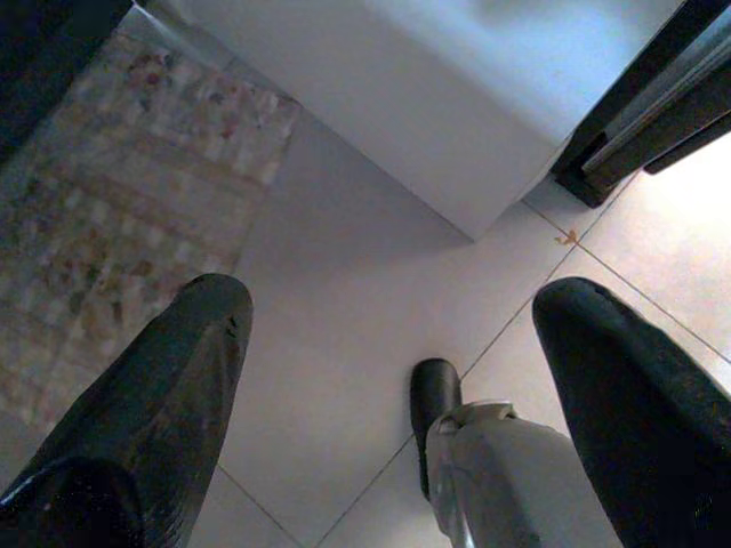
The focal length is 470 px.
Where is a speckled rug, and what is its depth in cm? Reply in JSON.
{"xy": [138, 185], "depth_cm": 68.3}
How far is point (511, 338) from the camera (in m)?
0.609
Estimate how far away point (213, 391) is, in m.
0.077
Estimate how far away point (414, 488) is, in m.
0.606
